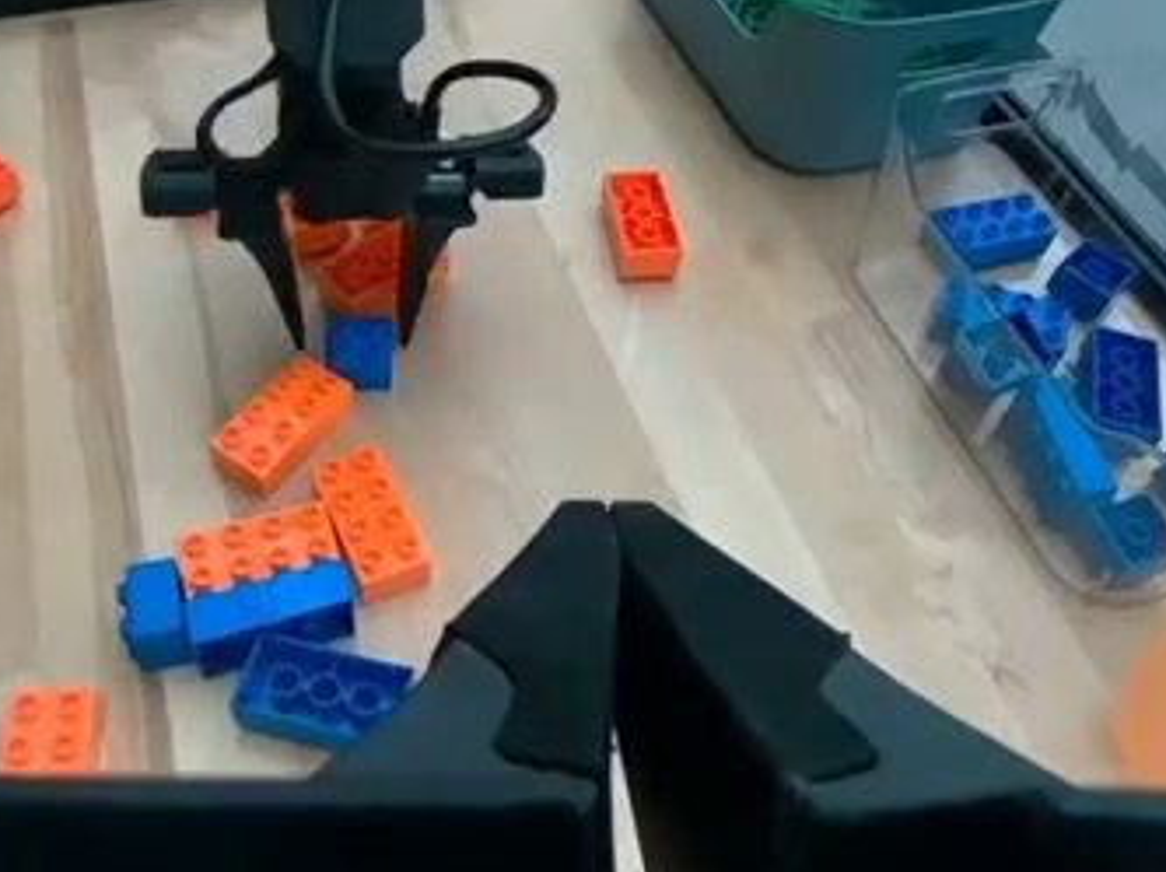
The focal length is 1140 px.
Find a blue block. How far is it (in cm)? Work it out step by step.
Pixel: (313, 698)
Edge pixels: (309, 744), (331, 652)
Size in pixels = sqrt((331 - 309)^2 + (744 - 652)^2) = 95 px
True size ≈ 3.4 cm
Distance = focal length * true size / size in pixels = 1140 * 3.4 / 95 = 40.8 cm
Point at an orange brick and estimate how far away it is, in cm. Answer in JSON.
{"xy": [390, 562], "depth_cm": 47.3}
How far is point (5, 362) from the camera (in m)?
0.550
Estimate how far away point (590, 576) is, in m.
0.087
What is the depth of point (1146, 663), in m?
0.450
